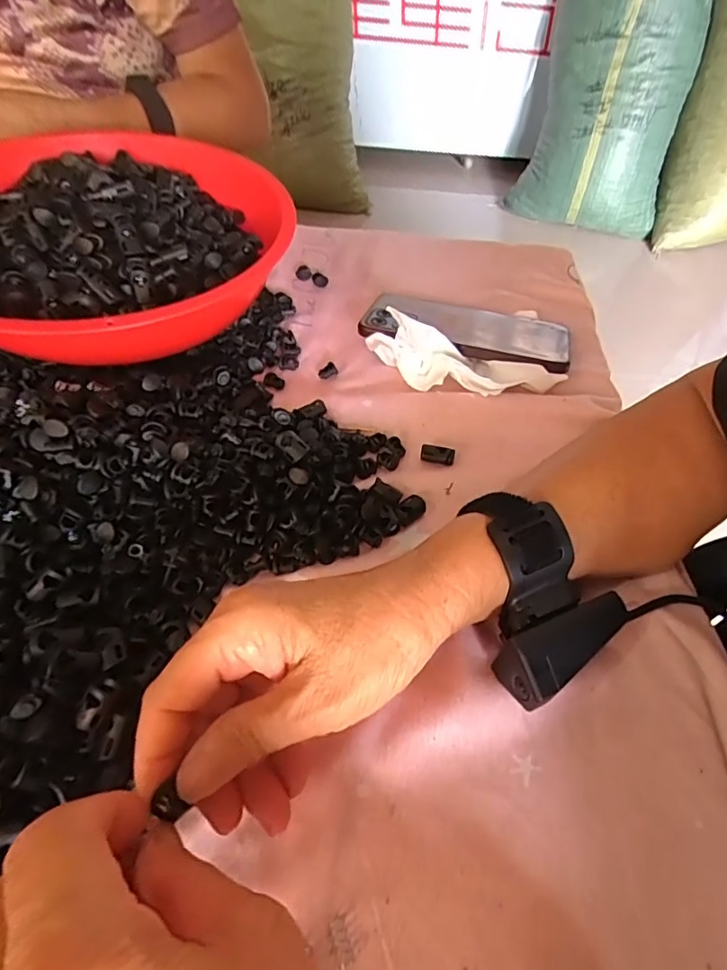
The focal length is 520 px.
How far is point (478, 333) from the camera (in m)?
0.407
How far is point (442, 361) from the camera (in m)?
0.353
